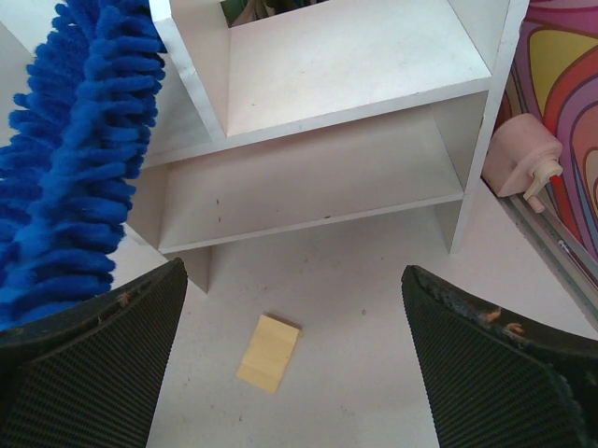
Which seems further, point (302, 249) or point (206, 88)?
point (302, 249)

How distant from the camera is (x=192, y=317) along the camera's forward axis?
1.559 feet

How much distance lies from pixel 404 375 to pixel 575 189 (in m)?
0.297

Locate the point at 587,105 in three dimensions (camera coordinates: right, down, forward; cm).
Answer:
(28.9, -12.3, 36.7)

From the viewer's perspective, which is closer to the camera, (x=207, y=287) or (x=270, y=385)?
(x=270, y=385)

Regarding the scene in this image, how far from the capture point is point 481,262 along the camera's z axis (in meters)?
0.425

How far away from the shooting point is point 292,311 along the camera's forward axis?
44.8cm

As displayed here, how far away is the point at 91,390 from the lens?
3.20 inches

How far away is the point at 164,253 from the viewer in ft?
1.302

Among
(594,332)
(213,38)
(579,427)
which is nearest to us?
(579,427)

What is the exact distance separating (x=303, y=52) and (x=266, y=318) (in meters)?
0.291

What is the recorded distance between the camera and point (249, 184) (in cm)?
40.6

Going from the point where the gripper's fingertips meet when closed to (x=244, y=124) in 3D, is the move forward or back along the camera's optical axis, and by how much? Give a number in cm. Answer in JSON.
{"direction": "forward", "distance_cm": 11.7}

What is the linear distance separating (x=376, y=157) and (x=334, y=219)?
3.27 inches

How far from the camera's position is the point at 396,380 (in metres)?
0.383

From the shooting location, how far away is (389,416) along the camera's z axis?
1.203 ft

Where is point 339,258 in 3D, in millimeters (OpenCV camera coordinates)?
(53, 38, 472)

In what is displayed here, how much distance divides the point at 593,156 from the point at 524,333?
414 millimetres

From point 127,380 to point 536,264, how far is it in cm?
44.0

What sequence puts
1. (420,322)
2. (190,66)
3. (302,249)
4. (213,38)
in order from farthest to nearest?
(302,249), (213,38), (190,66), (420,322)

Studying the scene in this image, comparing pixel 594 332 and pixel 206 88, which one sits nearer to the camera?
pixel 206 88

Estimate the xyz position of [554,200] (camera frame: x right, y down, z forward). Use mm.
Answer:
(334, -36, 478)

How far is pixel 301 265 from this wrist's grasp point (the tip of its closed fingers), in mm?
331

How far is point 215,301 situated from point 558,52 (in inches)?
18.78

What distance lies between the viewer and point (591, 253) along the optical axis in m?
0.447

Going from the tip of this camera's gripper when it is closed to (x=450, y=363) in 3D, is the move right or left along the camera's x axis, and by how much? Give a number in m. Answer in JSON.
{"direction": "right", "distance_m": 0.044}

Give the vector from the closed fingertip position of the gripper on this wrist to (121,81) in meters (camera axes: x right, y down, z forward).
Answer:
(-0.089, -0.093, 0.040)
